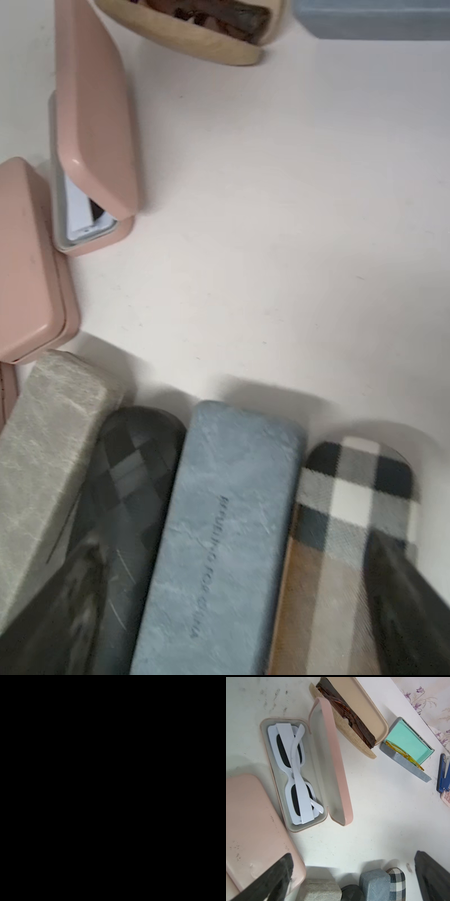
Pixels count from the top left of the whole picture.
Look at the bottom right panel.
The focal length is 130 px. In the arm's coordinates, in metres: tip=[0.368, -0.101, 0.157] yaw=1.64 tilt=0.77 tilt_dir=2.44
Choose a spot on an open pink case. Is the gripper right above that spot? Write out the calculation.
Open pink case: at (334, 764)
Where the gripper would land: (309, 823)
Offset right in the picture ≈ 0.014 m
Offset up in the picture ≈ 0.083 m
Picture right, in the arm's axes = (cos(yaw), sin(yaw)) = (cos(1.64), sin(1.64)) = (-0.069, 0.998)
Picture up, in the arm's axes = (-sin(yaw), cos(yaw)) = (-0.998, -0.069)
Move = offset right · picture right + offset up · picture up = 0.014 · (-0.069, 0.998) + 0.083 · (-0.998, -0.069) = (-0.084, 0.008) m
Goal = tip + move = (0.368, -0.101) + (-0.084, 0.008) = (0.284, -0.093) m
Length of the move = √((-0.084)² + 0.008²) = 0.084 m
Lined up (within 0.02 m)? 0.084 ≥ 0.02, so no
